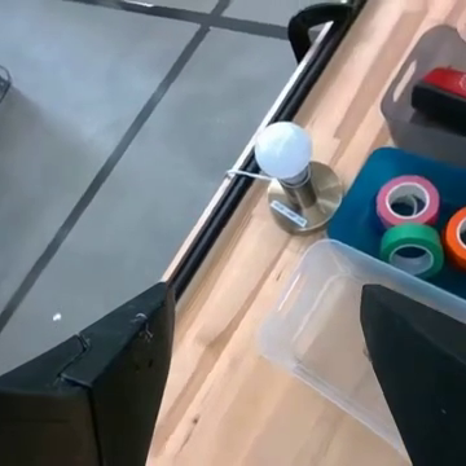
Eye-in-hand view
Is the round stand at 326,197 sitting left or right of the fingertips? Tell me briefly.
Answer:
Right, no doubt.
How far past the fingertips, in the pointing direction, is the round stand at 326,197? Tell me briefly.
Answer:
About 411 mm.
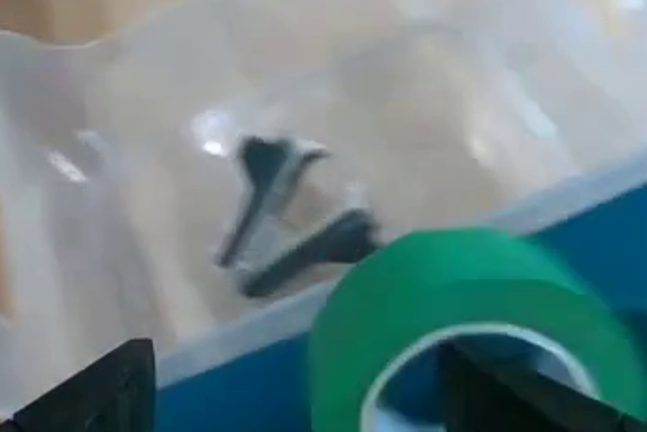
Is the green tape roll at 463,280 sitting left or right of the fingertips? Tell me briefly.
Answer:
Right, no doubt.
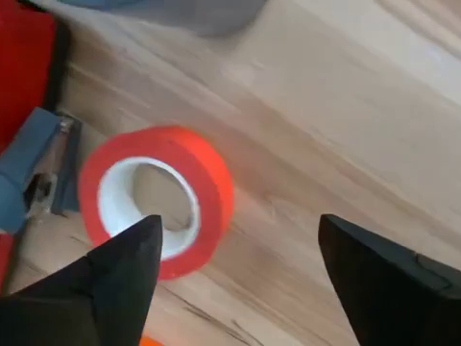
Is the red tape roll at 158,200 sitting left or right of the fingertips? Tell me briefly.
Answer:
Left, no doubt.
